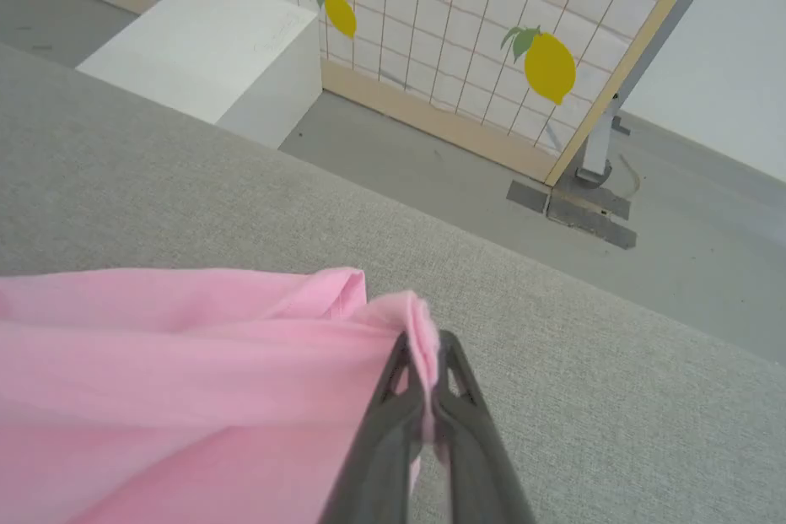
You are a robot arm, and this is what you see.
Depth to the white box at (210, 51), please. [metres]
0.598 m
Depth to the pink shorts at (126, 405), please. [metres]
0.156 m
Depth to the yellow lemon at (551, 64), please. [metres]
0.597 m
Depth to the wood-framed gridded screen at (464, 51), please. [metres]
0.630 m
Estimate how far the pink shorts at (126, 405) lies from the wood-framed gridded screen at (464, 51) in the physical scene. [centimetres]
66.2 cm
